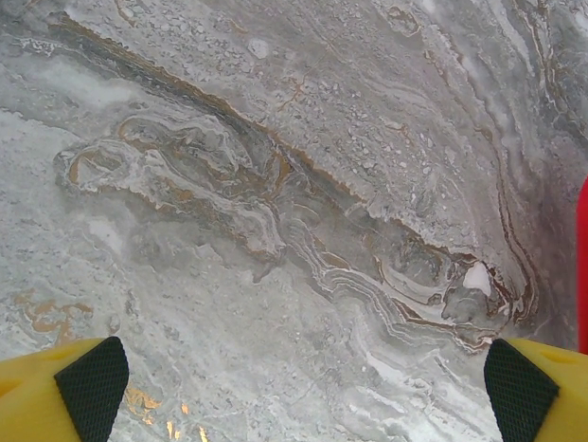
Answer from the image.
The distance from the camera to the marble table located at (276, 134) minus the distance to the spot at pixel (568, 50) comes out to -3.1 in.
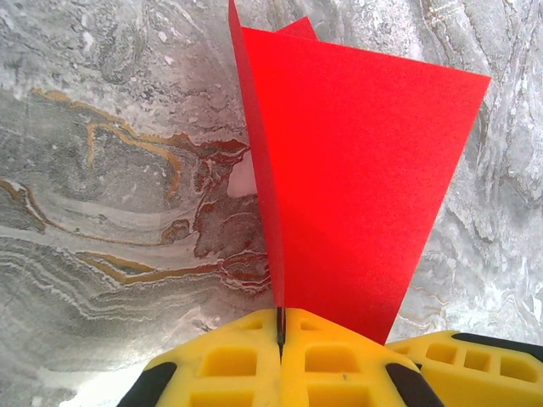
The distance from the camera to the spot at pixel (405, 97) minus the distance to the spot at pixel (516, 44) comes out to -6.3 in.
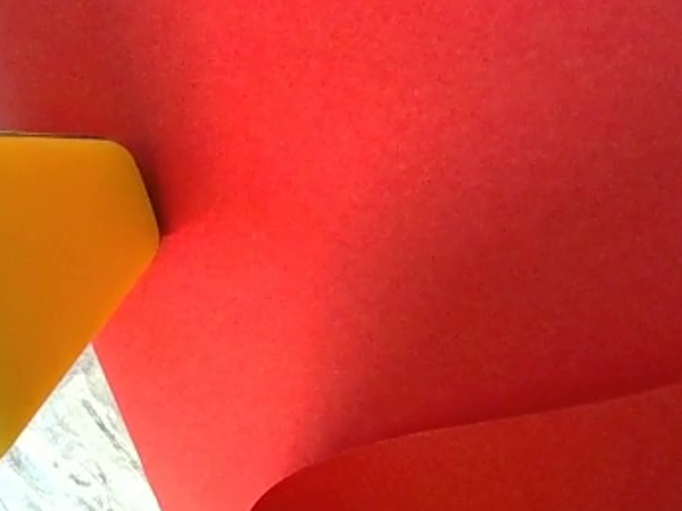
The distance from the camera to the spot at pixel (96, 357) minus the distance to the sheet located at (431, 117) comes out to 2.0 in.
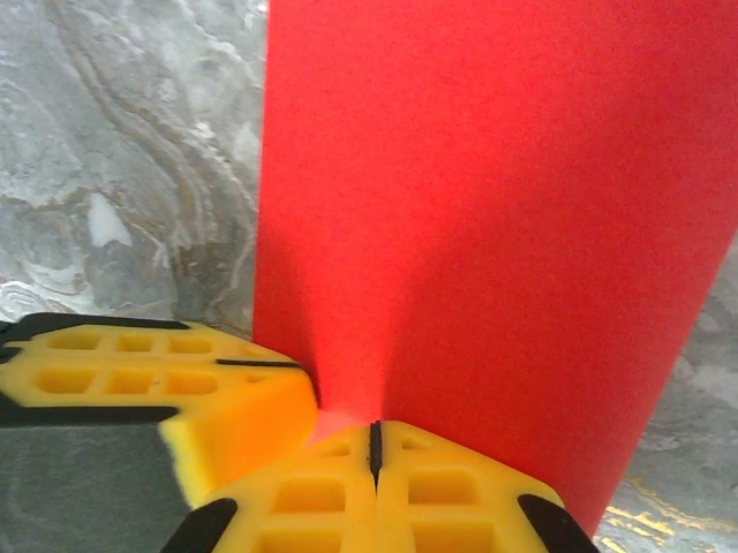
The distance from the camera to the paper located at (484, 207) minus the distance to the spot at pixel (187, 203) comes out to -1.6 in.
